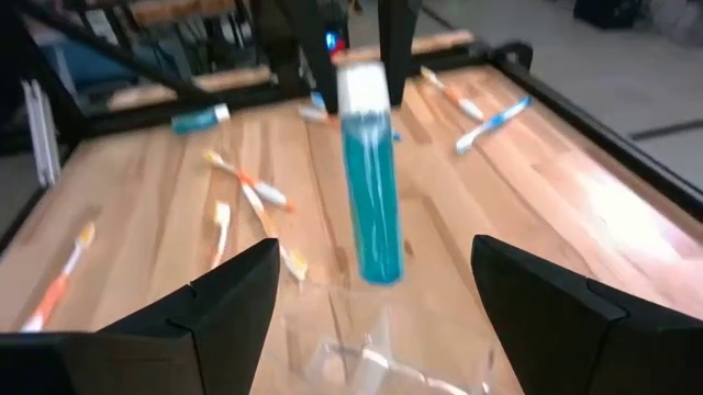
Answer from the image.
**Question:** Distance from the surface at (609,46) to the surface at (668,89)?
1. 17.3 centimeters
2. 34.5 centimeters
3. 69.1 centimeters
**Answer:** 3

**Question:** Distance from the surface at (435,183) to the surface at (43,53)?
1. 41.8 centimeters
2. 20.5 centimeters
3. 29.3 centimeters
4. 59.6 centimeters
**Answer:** 4

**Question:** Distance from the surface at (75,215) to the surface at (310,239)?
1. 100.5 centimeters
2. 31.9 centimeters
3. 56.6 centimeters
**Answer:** 2

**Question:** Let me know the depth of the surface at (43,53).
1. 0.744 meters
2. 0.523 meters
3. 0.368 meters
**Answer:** 2

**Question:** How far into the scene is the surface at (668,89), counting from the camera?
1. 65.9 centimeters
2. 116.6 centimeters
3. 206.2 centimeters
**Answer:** 3

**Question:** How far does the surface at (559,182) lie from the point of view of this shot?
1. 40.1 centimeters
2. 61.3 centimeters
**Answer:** 1

